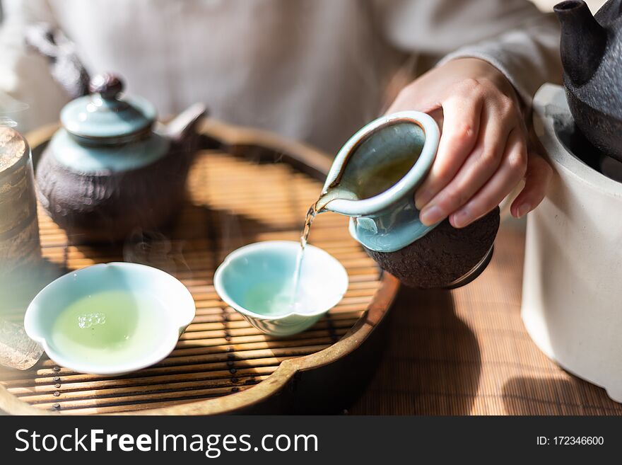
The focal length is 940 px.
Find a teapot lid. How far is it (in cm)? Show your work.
Position in the image: (107, 113)
Edge pixels: (61, 113), (155, 113)
Size in pixels = 155 - 61 = 94 px
Real size: about 5.5 cm
Distance from the camera = focal length * real size / size in pixels = 940 * 5.5 / 94 = 55.0 cm
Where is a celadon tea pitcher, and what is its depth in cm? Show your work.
Position in the image: (392, 207)
Edge pixels: (354, 135), (460, 285)
Size in pixels = sqrt((460 - 354)^2 + (285 - 135)^2) = 184 px
Real size: about 9.0 cm
Distance from the camera = focal length * real size / size in pixels = 940 * 9.0 / 184 = 46.0 cm
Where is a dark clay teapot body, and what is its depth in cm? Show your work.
Position in the image: (115, 164)
Edge pixels: (51, 218), (200, 105)
Size in pixels = sqrt((200 - 51)^2 + (218 - 105)^2) = 187 px
Real size: about 11.0 cm
Distance from the camera = focal length * real size / size in pixels = 940 * 11.0 / 187 = 55.3 cm
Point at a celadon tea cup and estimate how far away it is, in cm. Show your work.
Position in the image: (110, 318)
Edge pixels: (25, 326), (194, 308)
Size in pixels = sqrt((194 - 25)^2 + (326 - 308)^2) = 170 px
Real size: about 8.7 cm
Distance from the camera = focal length * real size / size in pixels = 940 * 8.7 / 170 = 48.1 cm
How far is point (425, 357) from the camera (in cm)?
52.4
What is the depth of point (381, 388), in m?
0.506
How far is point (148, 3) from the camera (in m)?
0.687
